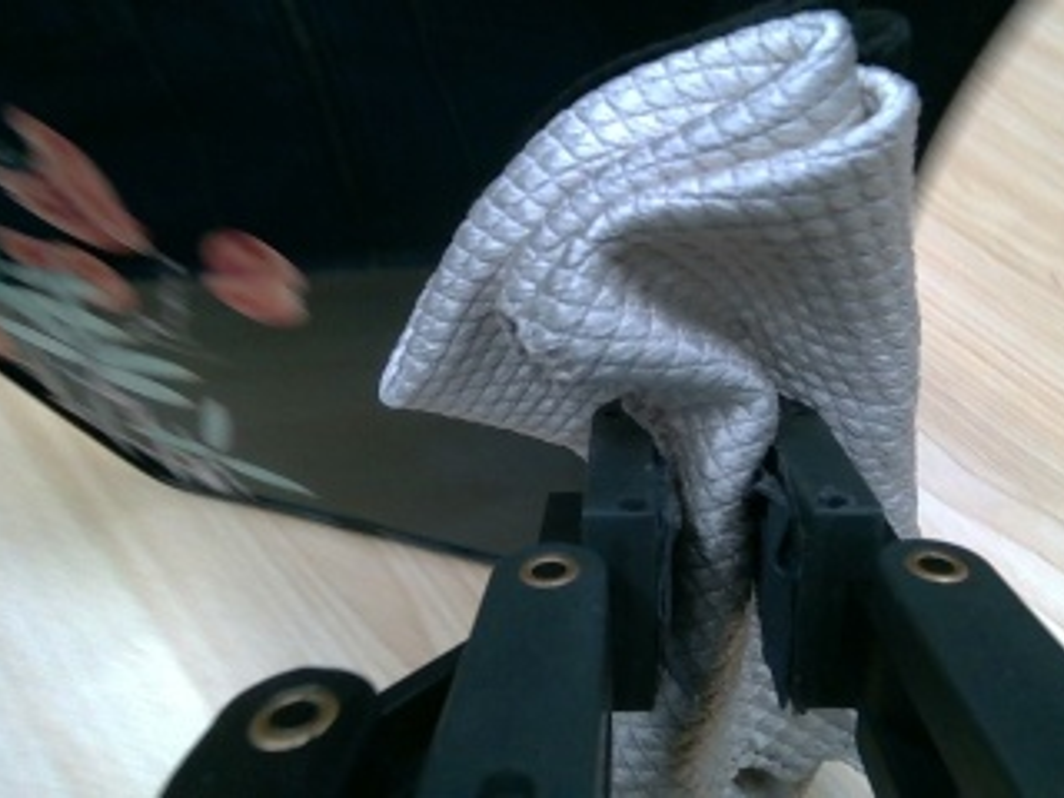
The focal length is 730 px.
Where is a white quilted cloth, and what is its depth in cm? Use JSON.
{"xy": [673, 274], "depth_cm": 8.2}
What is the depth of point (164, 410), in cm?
15.0
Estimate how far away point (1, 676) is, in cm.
15.3
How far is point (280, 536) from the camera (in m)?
0.173
